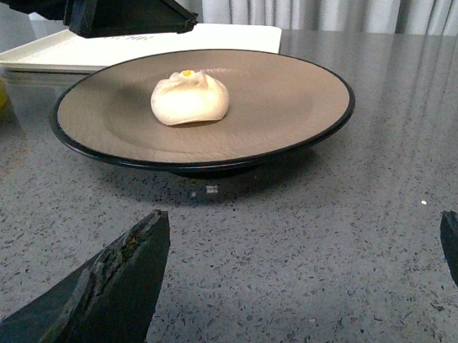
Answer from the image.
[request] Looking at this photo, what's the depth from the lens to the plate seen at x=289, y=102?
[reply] roughly 293 mm
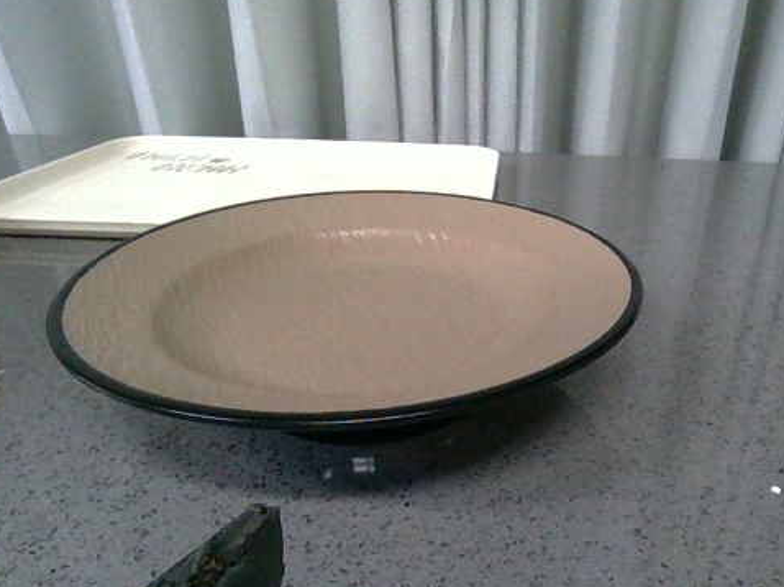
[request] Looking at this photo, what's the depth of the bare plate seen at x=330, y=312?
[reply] roughly 295 mm
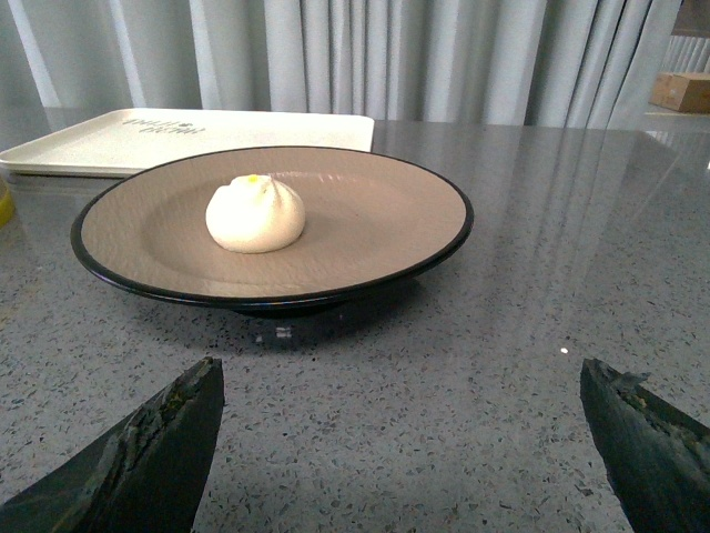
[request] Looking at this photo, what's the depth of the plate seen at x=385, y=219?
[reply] roughly 292 mm
